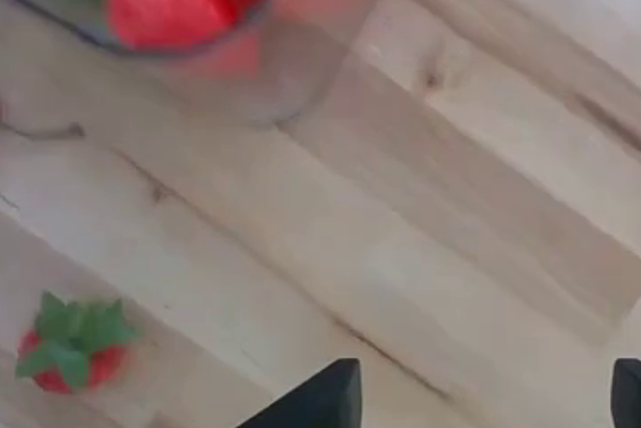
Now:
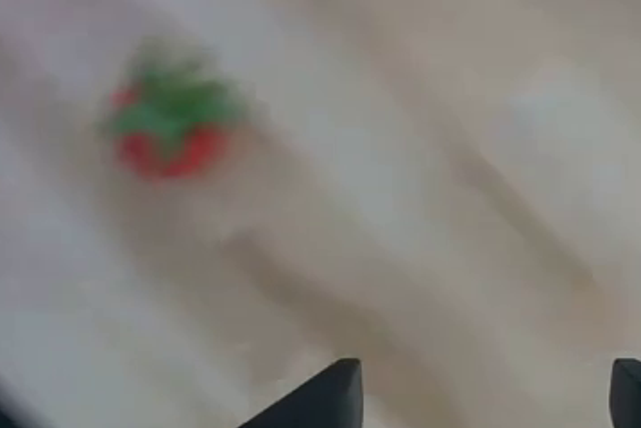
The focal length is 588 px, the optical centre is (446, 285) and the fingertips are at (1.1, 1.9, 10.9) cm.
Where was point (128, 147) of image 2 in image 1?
[43, 379]
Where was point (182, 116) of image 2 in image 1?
[85, 347]
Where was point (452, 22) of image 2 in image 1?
[304, 217]
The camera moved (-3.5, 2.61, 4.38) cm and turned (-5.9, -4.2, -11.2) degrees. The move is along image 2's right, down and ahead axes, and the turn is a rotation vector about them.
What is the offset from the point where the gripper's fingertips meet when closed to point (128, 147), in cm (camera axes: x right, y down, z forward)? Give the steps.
Same point in image 1: (43, 379)
Lens distortion: small
Corrected for the turn = (43, 379) rotated by (5.9, 4.2, 11.2) degrees = (101, 243)
Disparity in y = 243 - 147 = 96 px
Pixels from centre = 243 - 285 = -42 px
Depth = (focal length · move down - pixels from centre · move ahead) / disparity = (588 · 2.61 - (-42) · 4.38) / 96 = (1534.68 - (-183.96)) / 96 = 1718.64 / 96 = 17.9 cm
Right of the camera ≈ -9.9 cm
Down from the camera ≈ -4.2 cm
Offset = (right, down, depth) - fingertips = (-9.9, -4.2, 17.9) - (1.1, 1.9, 10.9) = (-11.0, -6.1, 7.0) cm
Between the fingers? no
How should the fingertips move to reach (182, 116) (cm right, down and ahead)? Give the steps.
Same point in image 1: (85, 347)
Lens distortion: small
Corrected for the turn = (85, 347) rotated by (5.9, 4.2, 11.2) degrees = (142, 221)
Disparity in y = 221 - 116 = 105 px
Pixels from centre = 221 - 285 = -64 px
Depth = (focal length · move down - pixels from centre · move ahead) / disparity = (588 · 2.61 - (-64) · 4.38) / 105 = (1534.68 - (-280.32)) / 105 = 1815 / 105 = 17.3 cm
Right of the camera = (x - centre x) · depth / focal length = (182 - 446) · 17.3 / 588 = -7.8 cm
Down from the camera = (y - centre y) · depth / focal length = (116 - 285) · 17.3 / 588 = -5.0 cm
Offset = (right, down, depth) - fingertips = (-7.8, -5.0, 17.3) - (1.1, 1.9, 10.9) = (-8.9, -6.9, 6.4) cm
Between the fingers? no
